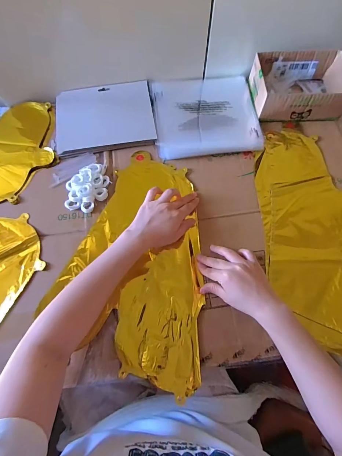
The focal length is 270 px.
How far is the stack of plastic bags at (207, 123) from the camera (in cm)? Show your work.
Opposite edges: (155, 122), (255, 111)
True size ≈ 22.0 cm
Apparent size = √((255 - 155)² + (122 - 111)²) = 101 px
Distance from the camera = focal length × true size / apparent size = 270 × 22.0 / 101 = 58.8 cm
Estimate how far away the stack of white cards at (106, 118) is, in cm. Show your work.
Opposite edges: (55, 125), (152, 111)
True size ≈ 20.9 cm
Apparent size = √((152 - 55)² + (125 - 111)²) = 98 px
Distance from the camera = focal length × true size / apparent size = 270 × 20.9 / 98 = 57.6 cm
